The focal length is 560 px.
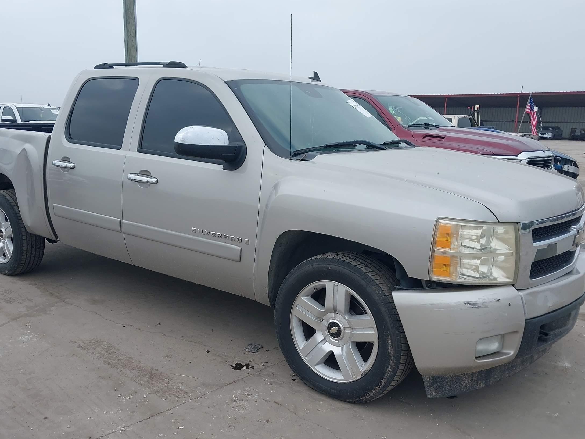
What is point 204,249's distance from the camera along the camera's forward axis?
3.59 m

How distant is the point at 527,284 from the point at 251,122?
1.81 meters

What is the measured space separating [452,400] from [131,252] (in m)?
2.40

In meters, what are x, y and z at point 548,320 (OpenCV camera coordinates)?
(1.27, 0.50, 2.83)

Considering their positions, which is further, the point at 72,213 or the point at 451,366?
the point at 72,213

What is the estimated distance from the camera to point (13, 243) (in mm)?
5026

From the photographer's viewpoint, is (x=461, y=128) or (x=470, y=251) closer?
(x=470, y=251)

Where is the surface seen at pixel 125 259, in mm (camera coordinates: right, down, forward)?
(-1266, 303, 4210)

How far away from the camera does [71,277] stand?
17.1 feet

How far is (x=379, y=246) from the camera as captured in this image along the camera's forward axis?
281 centimetres

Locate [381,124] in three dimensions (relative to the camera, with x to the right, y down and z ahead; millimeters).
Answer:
(690, -737, 4380)

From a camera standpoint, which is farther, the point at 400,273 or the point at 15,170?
the point at 15,170

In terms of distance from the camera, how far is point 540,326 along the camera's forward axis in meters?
2.81

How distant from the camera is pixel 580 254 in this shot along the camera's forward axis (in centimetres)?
342

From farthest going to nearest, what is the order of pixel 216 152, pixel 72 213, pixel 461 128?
pixel 461 128
pixel 72 213
pixel 216 152

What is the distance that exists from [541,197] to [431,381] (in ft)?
3.58

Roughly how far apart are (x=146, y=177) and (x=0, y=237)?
7.43ft

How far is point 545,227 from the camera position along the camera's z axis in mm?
2902

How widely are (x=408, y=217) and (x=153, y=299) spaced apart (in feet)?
8.74

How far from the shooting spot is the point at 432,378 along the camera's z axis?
2832mm

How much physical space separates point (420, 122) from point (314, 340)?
5.46m

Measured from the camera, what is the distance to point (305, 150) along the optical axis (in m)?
3.44

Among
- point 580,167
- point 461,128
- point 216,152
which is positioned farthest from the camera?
point 580,167
